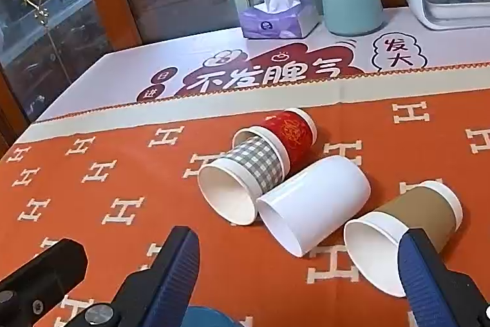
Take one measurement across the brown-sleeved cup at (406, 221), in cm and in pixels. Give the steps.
Physical span: about 10.0 cm
Edges: (362, 274), (439, 182)
Span in the image = sqrt((439 - 362)^2 + (274 - 182)^2) = 120 px
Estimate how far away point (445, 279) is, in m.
0.089
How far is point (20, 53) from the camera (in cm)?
136.6
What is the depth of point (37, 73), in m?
1.479
